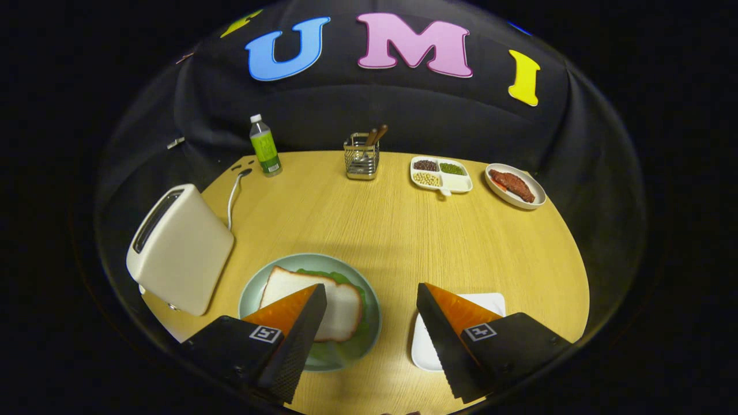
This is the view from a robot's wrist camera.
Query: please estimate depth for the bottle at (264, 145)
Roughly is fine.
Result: Around 17 in.
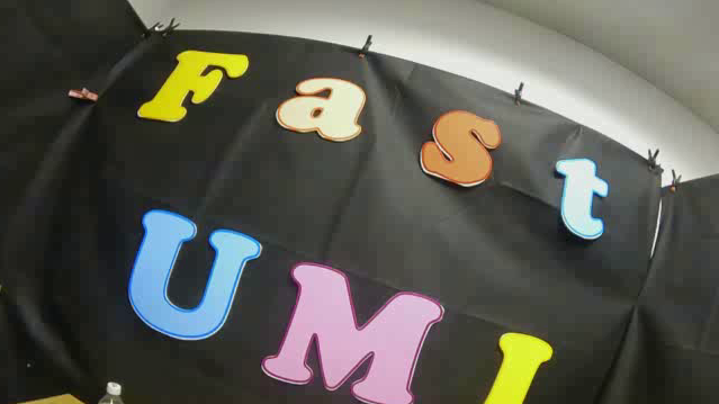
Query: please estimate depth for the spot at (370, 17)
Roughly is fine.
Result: Around 52 in.
